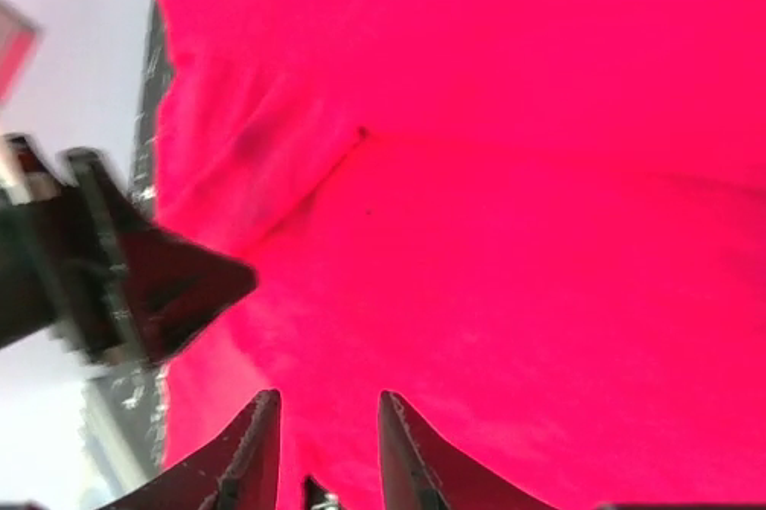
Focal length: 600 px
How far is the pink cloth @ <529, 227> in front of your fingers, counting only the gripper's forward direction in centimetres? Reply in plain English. About 9cm along the axis.
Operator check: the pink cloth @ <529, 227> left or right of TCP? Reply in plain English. Right!
